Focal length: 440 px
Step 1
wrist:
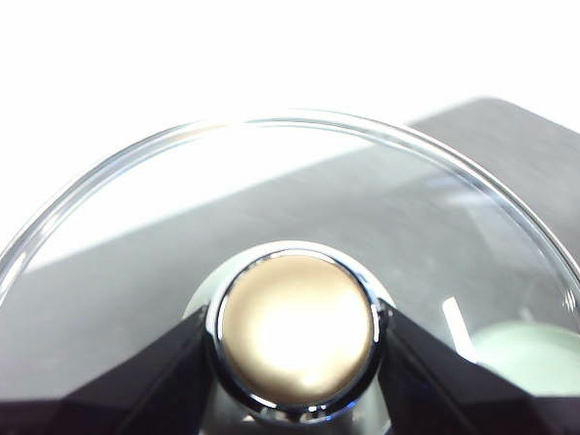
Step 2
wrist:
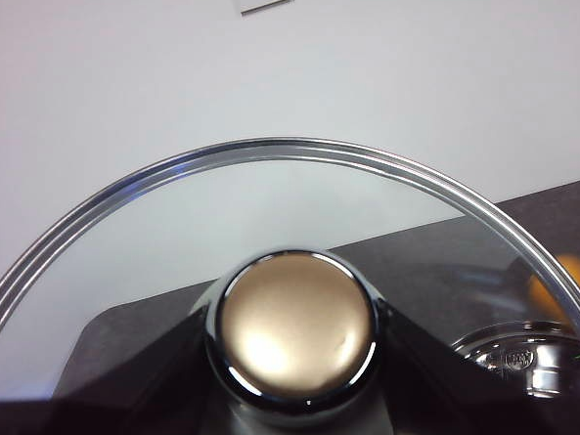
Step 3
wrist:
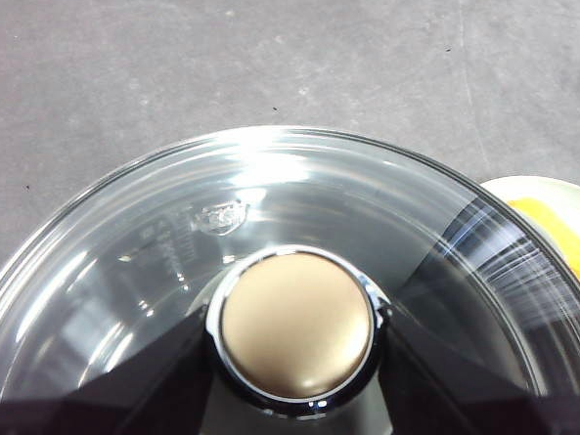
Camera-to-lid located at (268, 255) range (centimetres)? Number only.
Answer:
11.7
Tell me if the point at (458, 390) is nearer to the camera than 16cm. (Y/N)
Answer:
Y.
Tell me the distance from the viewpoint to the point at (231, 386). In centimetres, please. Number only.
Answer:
10.6
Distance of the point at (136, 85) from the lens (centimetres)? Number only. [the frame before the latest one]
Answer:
75.1
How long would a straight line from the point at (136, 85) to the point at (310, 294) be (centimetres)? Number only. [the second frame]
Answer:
73.2
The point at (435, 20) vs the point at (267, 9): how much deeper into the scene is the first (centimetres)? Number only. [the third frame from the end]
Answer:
13.8
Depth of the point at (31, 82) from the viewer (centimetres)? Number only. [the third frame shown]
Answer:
42.9
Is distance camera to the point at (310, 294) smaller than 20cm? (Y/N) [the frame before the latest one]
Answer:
Y.
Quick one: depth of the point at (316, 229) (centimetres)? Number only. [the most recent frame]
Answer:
19.8
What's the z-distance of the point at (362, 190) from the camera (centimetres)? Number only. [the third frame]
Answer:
19.3
